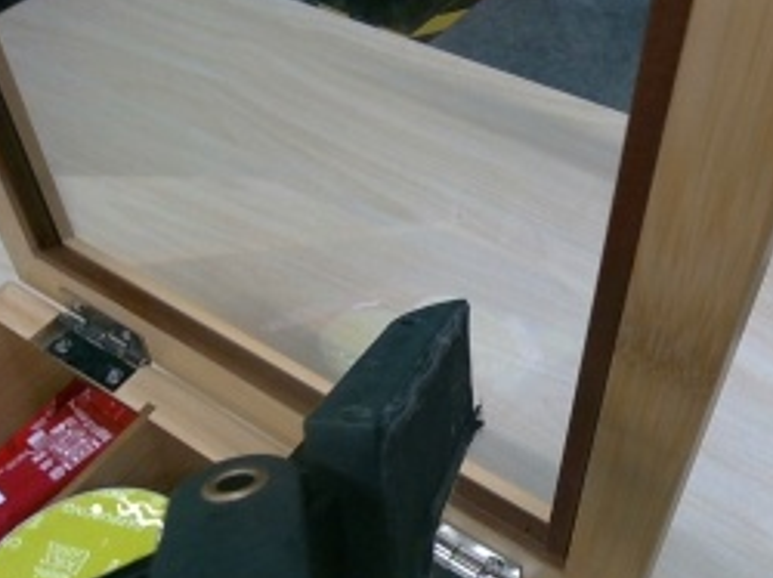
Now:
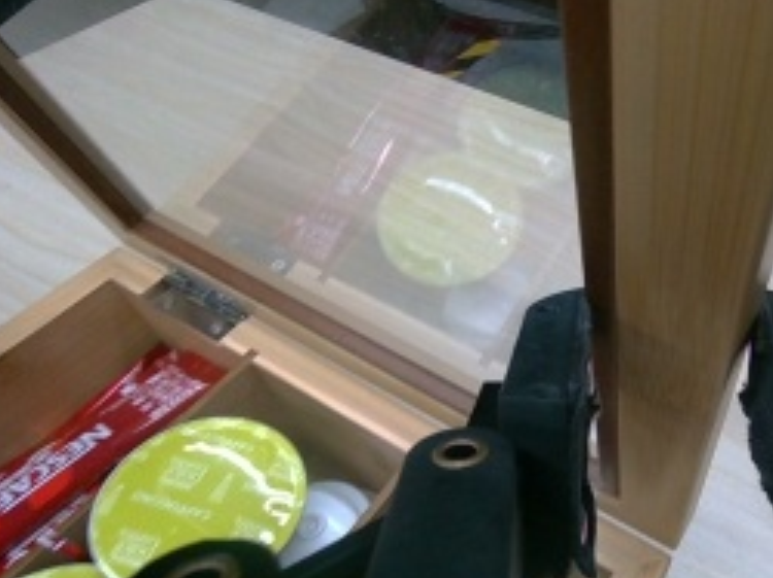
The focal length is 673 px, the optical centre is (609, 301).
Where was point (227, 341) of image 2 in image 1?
[122, 393]
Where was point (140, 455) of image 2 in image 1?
[14, 541]
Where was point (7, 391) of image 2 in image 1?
out of view
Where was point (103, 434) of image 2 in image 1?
out of view
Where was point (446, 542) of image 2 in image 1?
on the gripper
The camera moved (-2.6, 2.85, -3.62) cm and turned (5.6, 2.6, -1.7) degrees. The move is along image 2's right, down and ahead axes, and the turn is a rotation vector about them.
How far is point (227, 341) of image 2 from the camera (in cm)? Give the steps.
Match in image 1: (122, 393)
Lens distortion: small
Without the rotation = (122, 393) rotated by (-5.6, -2.6, 1.7) degrees = (61, 450)
Parallax in x = 61 − 227 = -166 px
Pixels from centre = 61 − 609 = -548 px
Depth = (focal length × move right − pixels from centre × move ahead) / parallax = (673 × (-2.6) − (-548) × (-3.62)) / (-166) = (-1749.8 − 1983.76) / (-166) = -3733.56 / (-166) = 22.5 cm
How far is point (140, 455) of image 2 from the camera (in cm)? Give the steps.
Match in image 1: (14, 541)
Lens distortion: small
Without the rotation = (14, 541) rotated by (-5.6, -2.6, 1.7) degrees = (-78, 611)
Parallax in x = -78 − 140 = -218 px
Pixels from centre = -78 − 609 = -687 px
Depth = (focal length × move right − pixels from centre × move ahead) / parallax = (673 × (-2.6) − (-687) × (-3.62)) / (-218) = (-1749.8 − 2486.94) / (-218) = -4236.74 / (-218) = 19.4 cm
